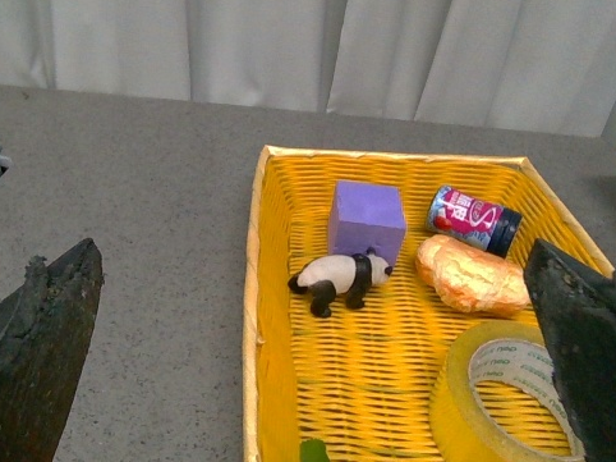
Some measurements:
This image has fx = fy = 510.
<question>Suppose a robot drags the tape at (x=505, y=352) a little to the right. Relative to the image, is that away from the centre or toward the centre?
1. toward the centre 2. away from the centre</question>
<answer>2.</answer>
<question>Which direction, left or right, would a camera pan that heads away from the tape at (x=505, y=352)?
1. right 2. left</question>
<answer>2.</answer>
